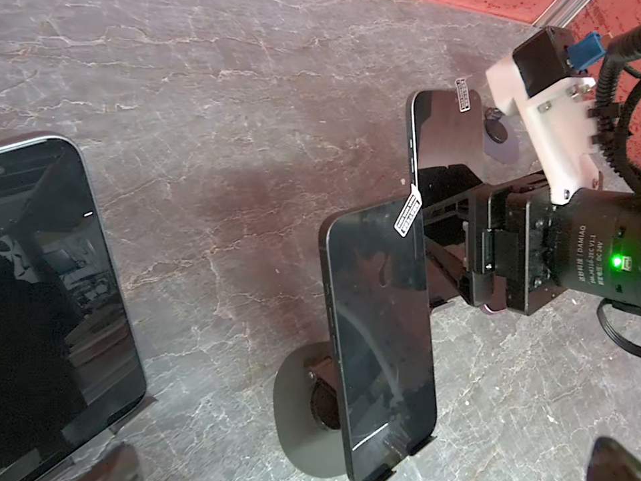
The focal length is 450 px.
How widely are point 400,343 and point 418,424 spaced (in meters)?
0.054

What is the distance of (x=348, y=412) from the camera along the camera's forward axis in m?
0.243

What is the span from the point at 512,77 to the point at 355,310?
6.11 inches

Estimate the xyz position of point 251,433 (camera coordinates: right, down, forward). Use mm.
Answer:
(-42, 114, 301)

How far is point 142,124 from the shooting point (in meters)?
0.362

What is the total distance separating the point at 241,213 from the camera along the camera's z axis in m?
0.363

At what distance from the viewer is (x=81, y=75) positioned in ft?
1.175

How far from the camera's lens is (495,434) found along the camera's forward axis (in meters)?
0.372

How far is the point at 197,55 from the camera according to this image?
41.1 cm

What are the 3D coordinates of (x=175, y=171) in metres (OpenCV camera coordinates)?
(-0.109, -0.051, 0.356)

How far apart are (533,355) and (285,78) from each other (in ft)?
1.147

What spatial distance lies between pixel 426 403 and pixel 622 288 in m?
0.129

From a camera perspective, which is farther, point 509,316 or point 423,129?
point 509,316

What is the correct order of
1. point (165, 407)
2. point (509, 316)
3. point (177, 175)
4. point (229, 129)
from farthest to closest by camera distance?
point (509, 316) > point (229, 129) > point (177, 175) > point (165, 407)

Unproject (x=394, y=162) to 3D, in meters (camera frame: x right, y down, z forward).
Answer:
(0.078, -0.076, 0.458)

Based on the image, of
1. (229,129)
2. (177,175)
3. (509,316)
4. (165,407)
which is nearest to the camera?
(165,407)

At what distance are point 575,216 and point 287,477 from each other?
229 millimetres

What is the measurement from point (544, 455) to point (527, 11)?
27.36 inches

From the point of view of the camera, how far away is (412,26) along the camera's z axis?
58.0 cm

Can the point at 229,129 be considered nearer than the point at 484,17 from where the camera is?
Yes

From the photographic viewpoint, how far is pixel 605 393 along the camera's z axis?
441 mm

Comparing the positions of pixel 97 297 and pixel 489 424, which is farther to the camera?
pixel 489 424

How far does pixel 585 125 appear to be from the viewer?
23.7 centimetres
